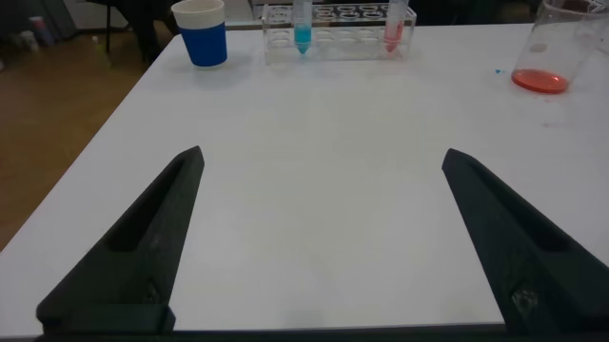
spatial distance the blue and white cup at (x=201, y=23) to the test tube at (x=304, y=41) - 15.8 centimeters.
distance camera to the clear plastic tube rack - 50.2 centimeters.
